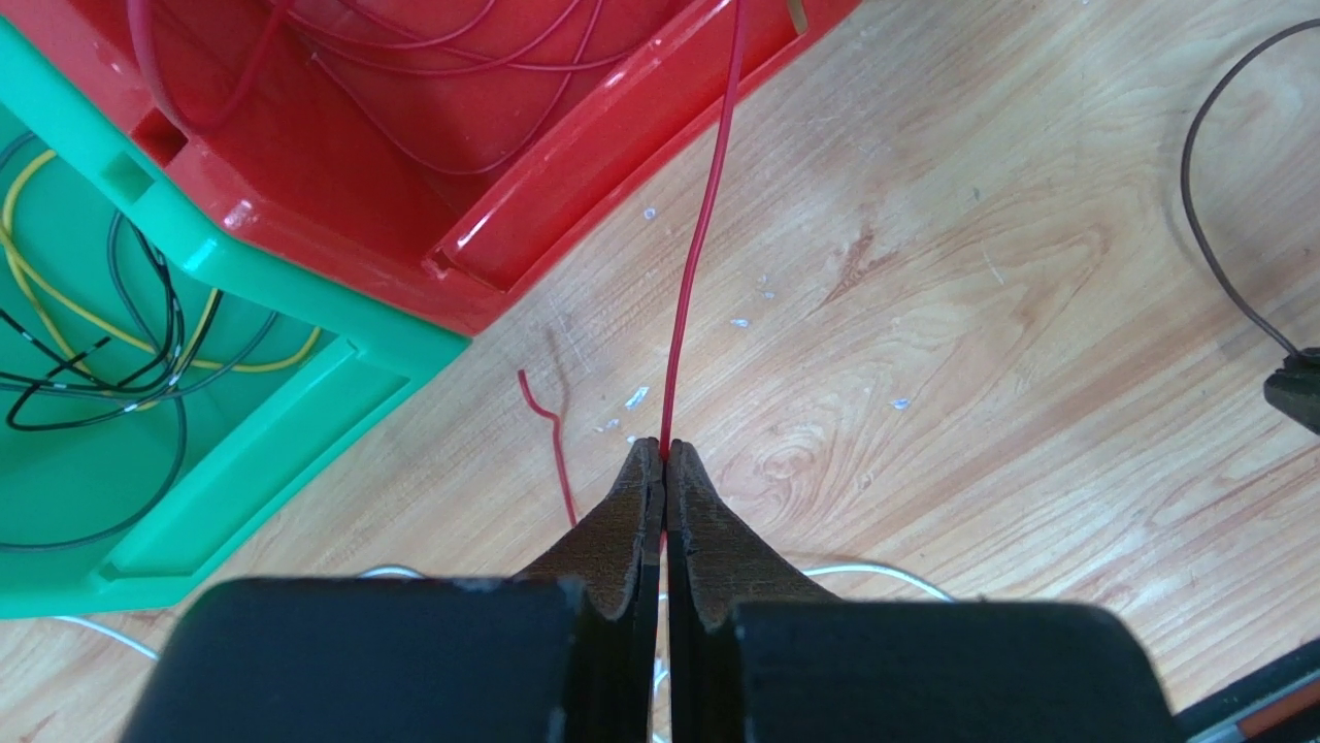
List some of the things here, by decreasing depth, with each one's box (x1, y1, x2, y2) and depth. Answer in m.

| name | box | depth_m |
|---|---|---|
| yellow wire | [0, 150, 322, 374] | 0.186 |
| red plastic bin | [0, 0, 860, 334] | 0.180 |
| green plastic bin | [0, 21, 467, 618] | 0.157 |

